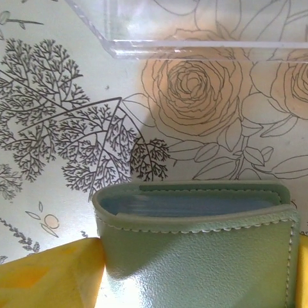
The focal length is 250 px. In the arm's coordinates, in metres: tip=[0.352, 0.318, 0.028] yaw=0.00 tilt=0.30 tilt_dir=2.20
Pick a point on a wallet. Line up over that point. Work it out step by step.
Wallet: pixel (195, 273)
Spot straight below the gripper: (194, 249)
Offset right in the image ≈ 0.003 m
Offset up in the image ≈ 0.001 m
Image right, in the arm's axes = (cos(yaw), sin(yaw)) = (cos(0.00), sin(0.00)) = (1.000, 0.000)
Image up, in the arm's axes = (-sin(yaw), cos(yaw)) = (0.000, 1.000)
Move = offset right * image right + offset up * image up = 0.003 * (1.000, 0.000) + 0.001 * (0.000, 1.000) = (0.003, 0.001) m
Target = tip + move = (0.352, 0.318) + (0.003, 0.001) = (0.355, 0.319) m
Length of the move = sqrt(0.003^2 + 0.001^2) = 0.003 m
Already lined up (within 0.02 m)? 0.003 < 0.02, so yes
